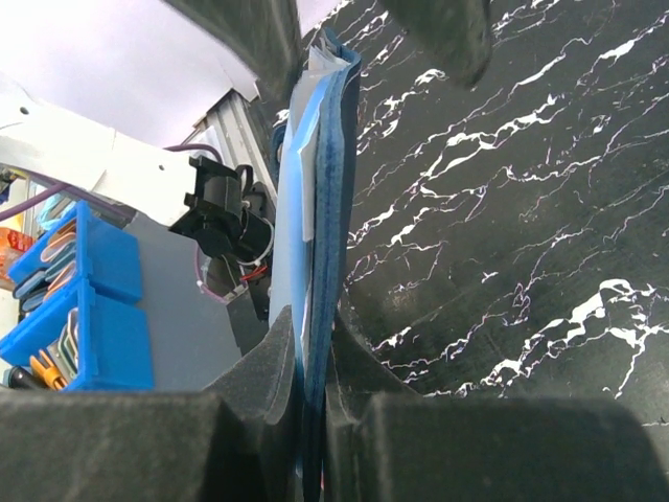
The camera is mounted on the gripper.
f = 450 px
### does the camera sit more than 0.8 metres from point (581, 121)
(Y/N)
N

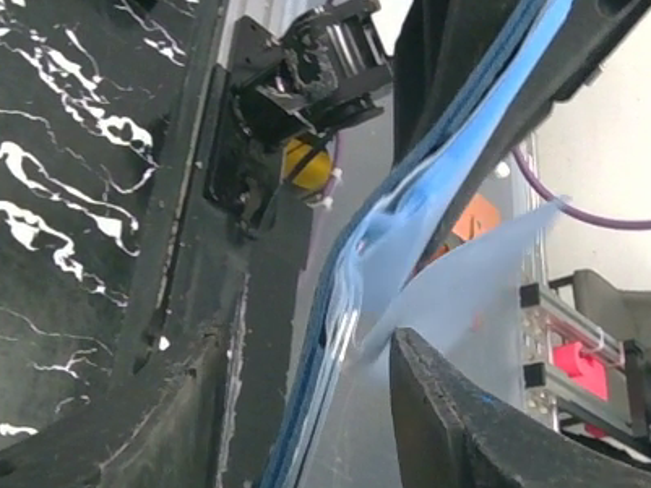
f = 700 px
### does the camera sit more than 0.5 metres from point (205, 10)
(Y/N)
Y

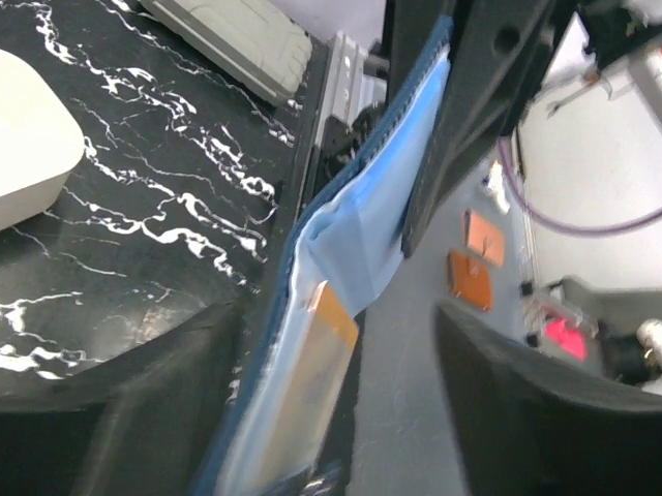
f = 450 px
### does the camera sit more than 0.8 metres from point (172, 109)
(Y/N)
N

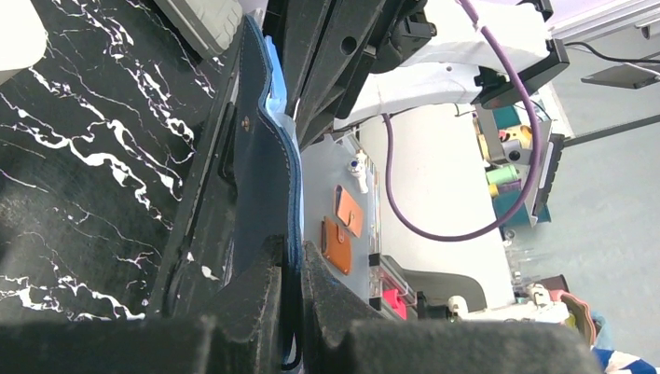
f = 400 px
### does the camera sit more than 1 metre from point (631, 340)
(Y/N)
Y

